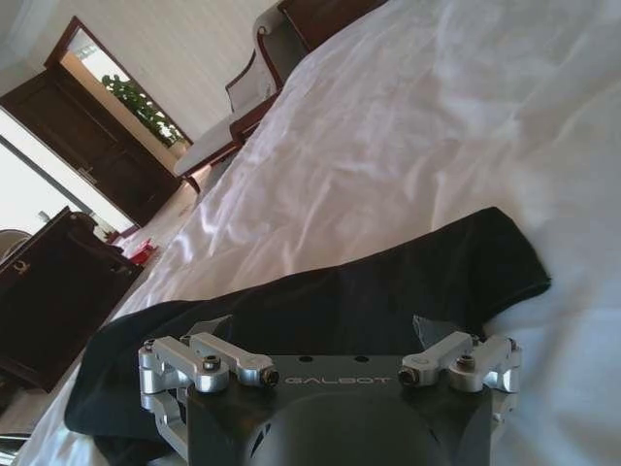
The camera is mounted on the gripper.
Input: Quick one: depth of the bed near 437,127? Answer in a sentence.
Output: The bed near 437,127 has a depth from the camera of 1.6 feet.
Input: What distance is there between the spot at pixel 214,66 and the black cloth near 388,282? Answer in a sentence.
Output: The Euclidean distance from the spot at pixel 214,66 to the black cloth near 388,282 measures 13.6 feet.
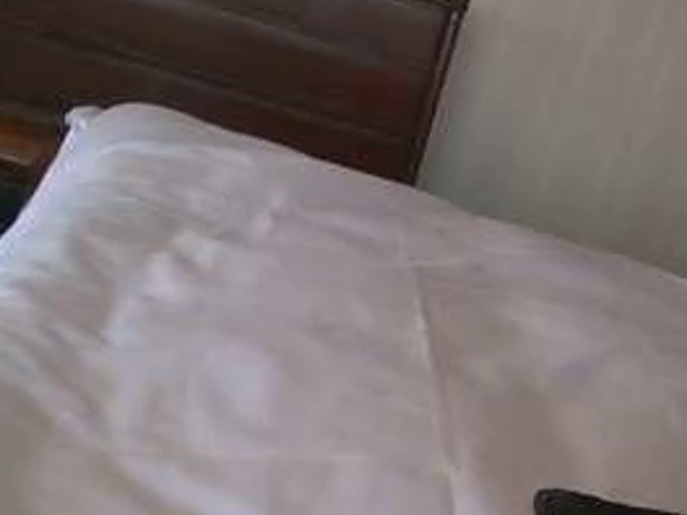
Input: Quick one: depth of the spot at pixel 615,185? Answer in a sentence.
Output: The spot at pixel 615,185 has a depth from the camera of 11.0 feet.
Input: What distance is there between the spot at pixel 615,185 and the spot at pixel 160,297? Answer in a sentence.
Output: The Euclidean distance from the spot at pixel 615,185 to the spot at pixel 160,297 measures 9.2 feet.
